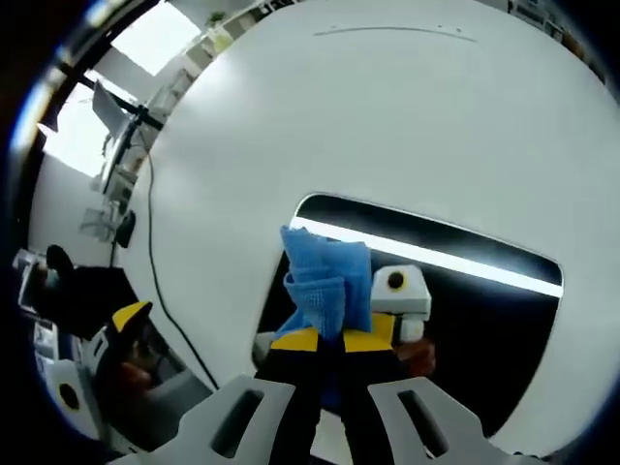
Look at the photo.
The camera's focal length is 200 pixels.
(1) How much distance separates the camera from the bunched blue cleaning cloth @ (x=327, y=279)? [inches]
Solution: The camera is 3.9 inches from the bunched blue cleaning cloth @ (x=327, y=279).
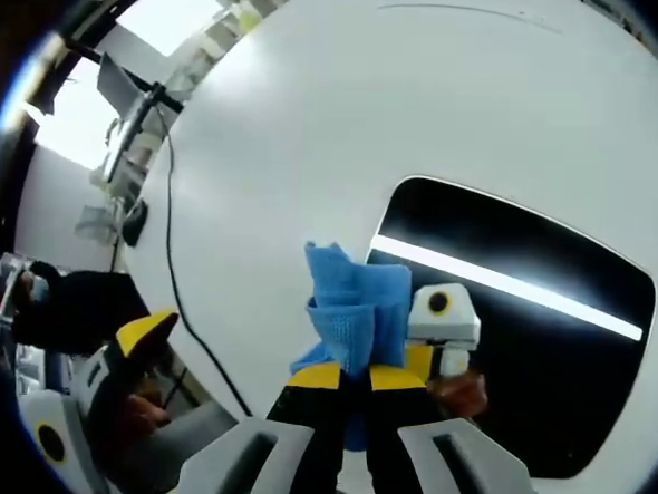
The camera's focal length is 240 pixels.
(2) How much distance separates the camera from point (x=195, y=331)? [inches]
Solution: The camera is 8.1 inches from point (x=195, y=331).
